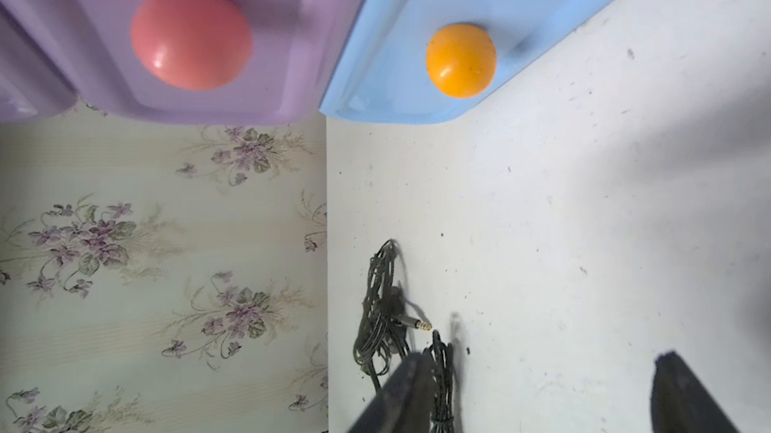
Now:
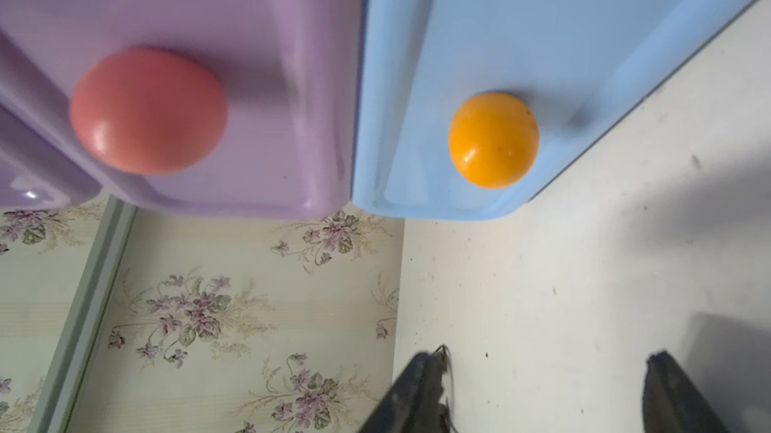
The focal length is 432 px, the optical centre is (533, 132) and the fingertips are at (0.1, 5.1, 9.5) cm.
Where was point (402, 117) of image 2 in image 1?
[383, 41]
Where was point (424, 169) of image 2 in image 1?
[391, 82]
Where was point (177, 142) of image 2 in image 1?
[220, 62]
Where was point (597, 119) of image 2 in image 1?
[536, 45]
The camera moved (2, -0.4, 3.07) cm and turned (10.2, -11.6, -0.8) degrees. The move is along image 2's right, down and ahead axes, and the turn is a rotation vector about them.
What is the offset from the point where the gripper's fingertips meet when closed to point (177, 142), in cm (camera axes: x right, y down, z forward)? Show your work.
In image 1: (220, 62)
Lens distortion: small
With the camera's turn undone = (220, 62) rotated by (-10.2, 11.6, 0.8) degrees = (341, 140)
Shift in x = 341 - 177 = 164 px
Pixels from centre = 341 - 533 = -192 px
Depth = (focal length · move right - pixels from centre · move ahead) / shift = (432 · 2 - (-192) · 3.07) / 164 = (864 - (-589.44)) / 164 = 1453.44 / 164 = 8.9 cm
Right of the camera = (x - centre x) · depth / focal length = (177 - 533) · 8.9 / 432 = -7.3 cm
Down from the camera = (y - centre y) · depth / focal length = (142 - 132) · 8.9 / 432 = 0.2 cm
Offset = (right, down, depth) - fingertips = (-7.3, 0.2, 8.9) - (0.1, 5.1, 9.5) = (-7.4, -4.9, -0.6) cm
Between the fingers? no
